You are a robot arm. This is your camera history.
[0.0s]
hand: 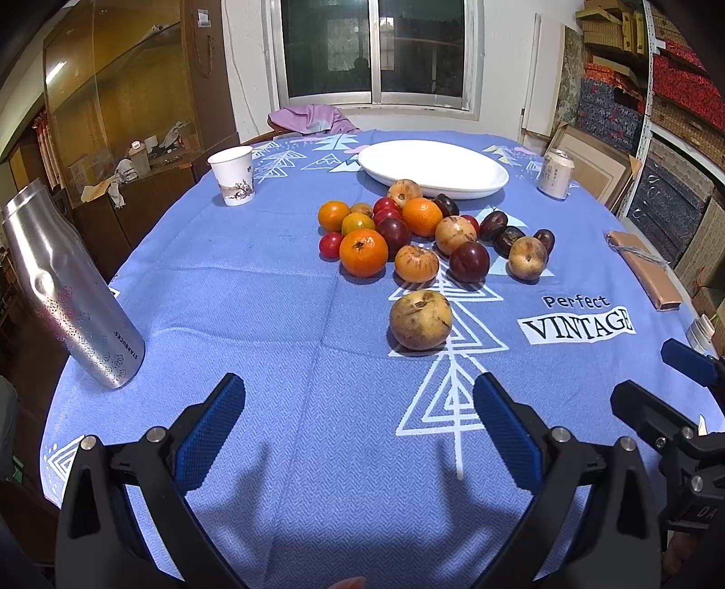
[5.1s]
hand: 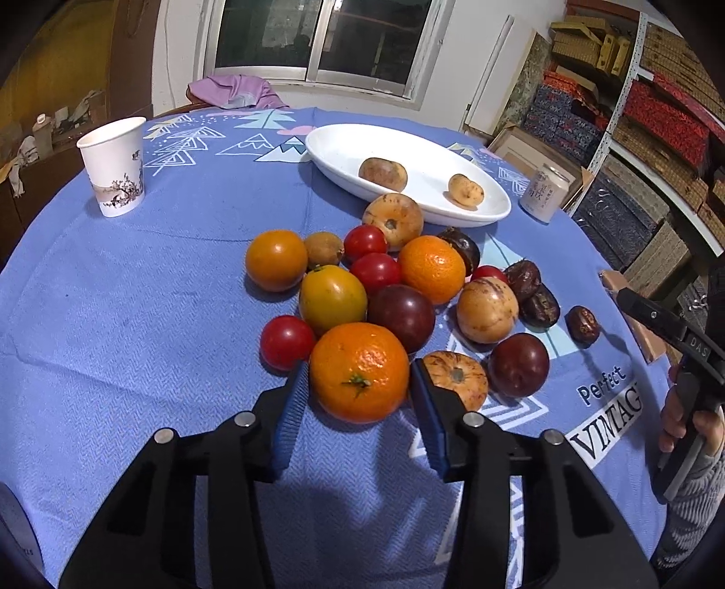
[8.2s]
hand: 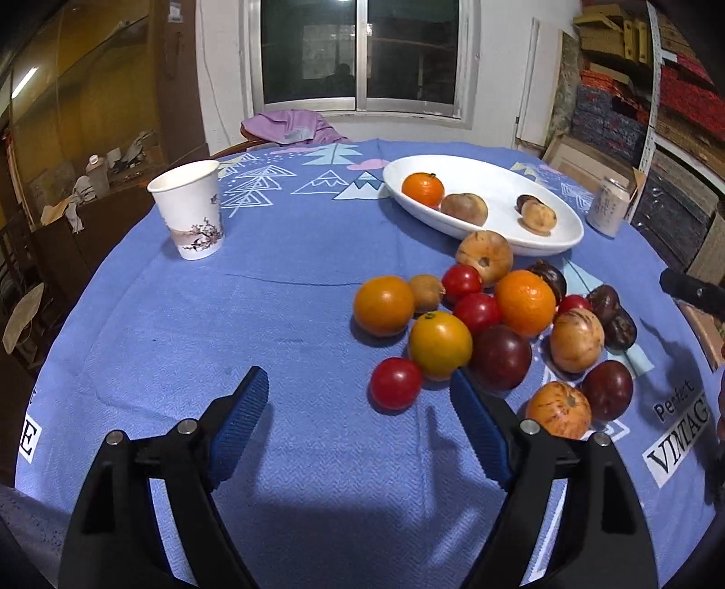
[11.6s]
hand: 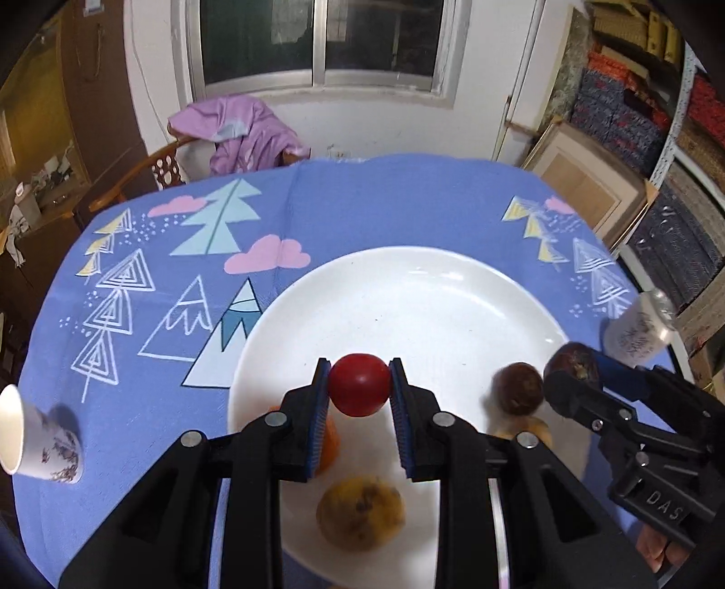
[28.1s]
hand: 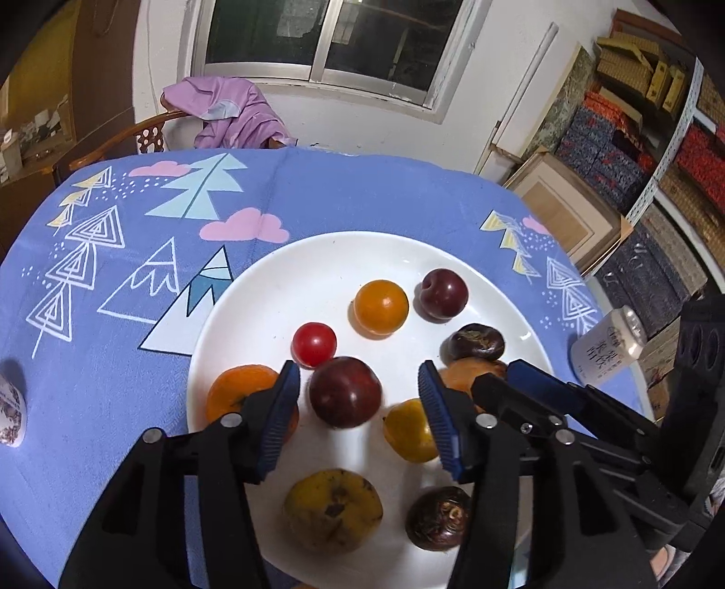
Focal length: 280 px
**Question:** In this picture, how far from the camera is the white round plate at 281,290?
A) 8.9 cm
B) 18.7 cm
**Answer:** B)

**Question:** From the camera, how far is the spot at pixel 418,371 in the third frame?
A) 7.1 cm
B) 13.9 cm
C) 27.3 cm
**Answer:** B)

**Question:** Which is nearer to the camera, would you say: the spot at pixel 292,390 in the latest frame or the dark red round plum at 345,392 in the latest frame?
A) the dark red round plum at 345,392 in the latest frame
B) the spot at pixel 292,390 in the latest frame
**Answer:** B)

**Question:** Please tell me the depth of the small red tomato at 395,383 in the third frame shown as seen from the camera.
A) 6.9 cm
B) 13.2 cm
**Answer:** B)

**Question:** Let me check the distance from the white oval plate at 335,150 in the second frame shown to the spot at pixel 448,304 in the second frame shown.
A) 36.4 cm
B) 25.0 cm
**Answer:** B)

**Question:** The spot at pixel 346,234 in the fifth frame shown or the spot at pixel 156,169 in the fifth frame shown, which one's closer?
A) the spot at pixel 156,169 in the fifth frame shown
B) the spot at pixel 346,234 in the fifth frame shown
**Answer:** B)

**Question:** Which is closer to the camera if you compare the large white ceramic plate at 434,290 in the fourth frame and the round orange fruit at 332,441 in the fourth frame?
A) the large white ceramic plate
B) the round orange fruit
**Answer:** B)

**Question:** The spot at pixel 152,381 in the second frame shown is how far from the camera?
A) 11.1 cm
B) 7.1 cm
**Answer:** A)

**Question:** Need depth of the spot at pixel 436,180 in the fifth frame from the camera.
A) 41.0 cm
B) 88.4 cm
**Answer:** A)

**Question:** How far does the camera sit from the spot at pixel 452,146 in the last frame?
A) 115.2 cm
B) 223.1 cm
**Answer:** A)

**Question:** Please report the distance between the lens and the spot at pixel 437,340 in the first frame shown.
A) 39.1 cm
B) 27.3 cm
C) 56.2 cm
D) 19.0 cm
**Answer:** D)

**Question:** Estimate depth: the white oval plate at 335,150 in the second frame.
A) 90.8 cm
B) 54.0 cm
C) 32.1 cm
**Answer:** C)

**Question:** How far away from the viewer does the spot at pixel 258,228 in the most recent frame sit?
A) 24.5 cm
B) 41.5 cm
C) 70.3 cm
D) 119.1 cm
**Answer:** A)

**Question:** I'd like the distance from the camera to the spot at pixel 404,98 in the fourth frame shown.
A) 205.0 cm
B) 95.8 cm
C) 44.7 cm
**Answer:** B)

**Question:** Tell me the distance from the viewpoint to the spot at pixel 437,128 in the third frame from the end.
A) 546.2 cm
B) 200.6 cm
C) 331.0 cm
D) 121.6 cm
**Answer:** D)

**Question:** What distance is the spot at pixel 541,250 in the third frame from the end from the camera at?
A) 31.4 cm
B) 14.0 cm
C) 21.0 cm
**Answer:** C)

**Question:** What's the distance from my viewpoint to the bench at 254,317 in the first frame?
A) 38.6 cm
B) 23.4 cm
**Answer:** B)

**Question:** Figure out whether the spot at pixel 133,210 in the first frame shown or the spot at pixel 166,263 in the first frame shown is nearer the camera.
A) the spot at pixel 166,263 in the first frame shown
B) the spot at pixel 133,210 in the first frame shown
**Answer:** A)

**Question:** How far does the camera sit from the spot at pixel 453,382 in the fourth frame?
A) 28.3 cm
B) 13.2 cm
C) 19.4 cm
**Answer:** C)

